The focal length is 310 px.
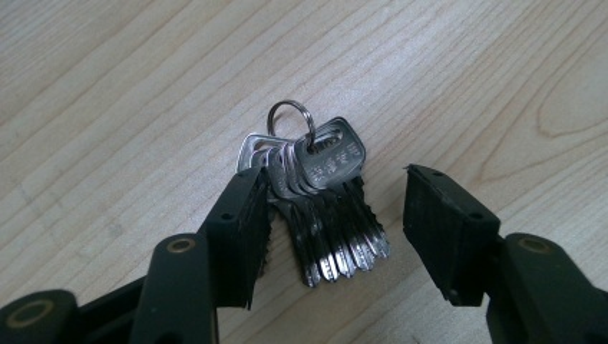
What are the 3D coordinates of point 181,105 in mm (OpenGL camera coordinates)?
(-46, 25, -116)

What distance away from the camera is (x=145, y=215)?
11.4 cm

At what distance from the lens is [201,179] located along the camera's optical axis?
11.4 cm

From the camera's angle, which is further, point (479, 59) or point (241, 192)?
point (479, 59)

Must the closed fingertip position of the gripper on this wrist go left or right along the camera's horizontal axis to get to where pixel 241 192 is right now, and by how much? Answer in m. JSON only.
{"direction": "left", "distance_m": 0.025}

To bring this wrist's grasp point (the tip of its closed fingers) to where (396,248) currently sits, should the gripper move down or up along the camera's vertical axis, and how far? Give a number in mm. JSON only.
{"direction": "down", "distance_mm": 20}

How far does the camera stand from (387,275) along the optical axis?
110mm

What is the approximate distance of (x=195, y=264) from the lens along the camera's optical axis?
60 millimetres

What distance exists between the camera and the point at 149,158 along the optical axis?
11.6 cm

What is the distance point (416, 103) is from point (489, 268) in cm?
6.5

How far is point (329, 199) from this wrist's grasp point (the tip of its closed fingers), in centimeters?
1.7

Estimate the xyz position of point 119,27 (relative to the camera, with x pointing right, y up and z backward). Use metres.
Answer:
(-0.071, 0.056, -0.119)

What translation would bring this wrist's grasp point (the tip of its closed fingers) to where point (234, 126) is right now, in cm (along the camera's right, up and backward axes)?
(-3.5, 2.4, -0.2)

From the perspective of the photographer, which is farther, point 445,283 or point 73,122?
point 73,122

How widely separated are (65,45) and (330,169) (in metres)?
0.114

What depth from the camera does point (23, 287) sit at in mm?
114

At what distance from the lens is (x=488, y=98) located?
113mm

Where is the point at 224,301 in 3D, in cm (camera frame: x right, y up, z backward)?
(-1.9, -3.1, -7.4)

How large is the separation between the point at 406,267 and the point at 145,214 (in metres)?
0.097

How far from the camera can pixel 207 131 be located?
115 mm

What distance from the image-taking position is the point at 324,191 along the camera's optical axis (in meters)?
0.096

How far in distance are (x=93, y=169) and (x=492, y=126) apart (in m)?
0.148

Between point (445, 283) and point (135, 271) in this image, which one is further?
point (135, 271)

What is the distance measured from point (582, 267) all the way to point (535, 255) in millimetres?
72

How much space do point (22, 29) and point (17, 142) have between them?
1.74 inches
